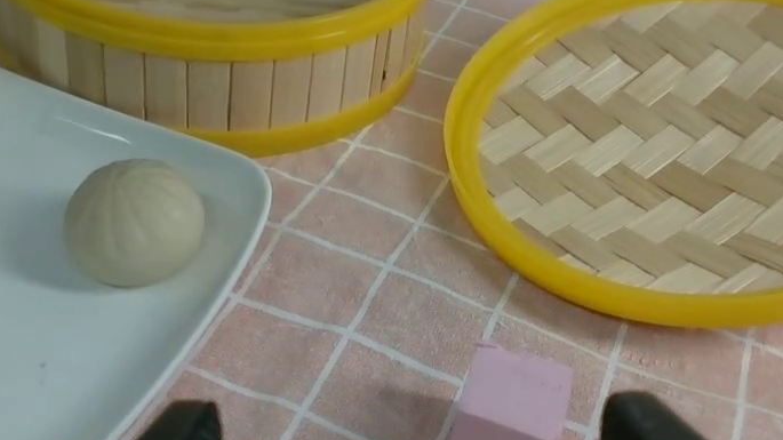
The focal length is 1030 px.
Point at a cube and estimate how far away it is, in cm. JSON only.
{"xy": [506, 430], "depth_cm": 32.8}
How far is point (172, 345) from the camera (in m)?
0.37
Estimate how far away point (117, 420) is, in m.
0.34
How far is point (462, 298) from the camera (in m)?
0.42
